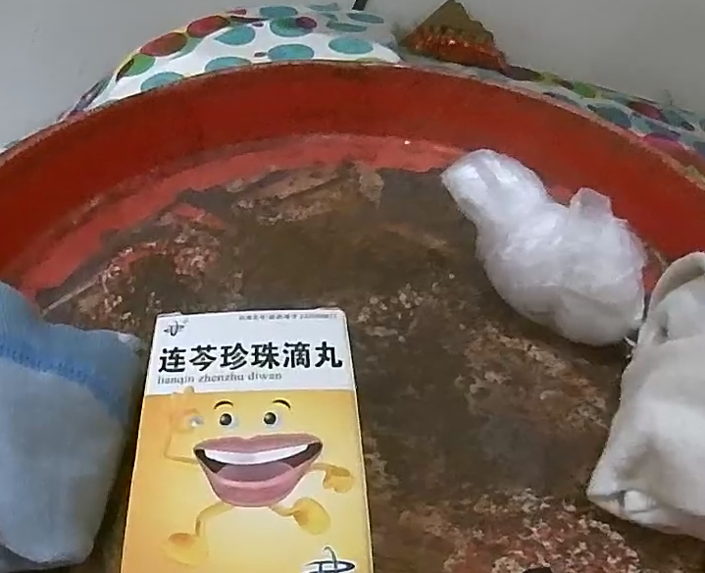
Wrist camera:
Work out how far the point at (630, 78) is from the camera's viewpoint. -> 38.0 centimetres.
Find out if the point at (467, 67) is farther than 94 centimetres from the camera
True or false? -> False.
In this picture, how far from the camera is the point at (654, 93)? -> 38.2 centimetres.
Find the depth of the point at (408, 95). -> 28.1 centimetres.
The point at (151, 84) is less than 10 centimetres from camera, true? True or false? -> False.
